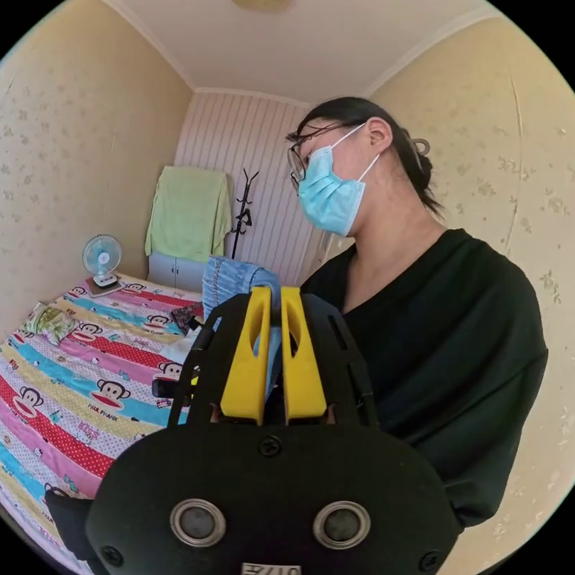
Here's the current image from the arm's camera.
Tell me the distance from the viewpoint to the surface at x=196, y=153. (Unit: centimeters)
189.0 cm.

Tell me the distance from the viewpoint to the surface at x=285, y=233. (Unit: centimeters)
234.8 cm.

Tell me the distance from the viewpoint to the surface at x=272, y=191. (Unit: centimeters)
215.0 cm.

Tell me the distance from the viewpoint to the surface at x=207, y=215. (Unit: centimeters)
198.9 cm.

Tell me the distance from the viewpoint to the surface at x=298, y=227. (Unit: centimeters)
233.8 cm.

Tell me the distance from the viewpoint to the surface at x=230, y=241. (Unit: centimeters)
229.4 cm.

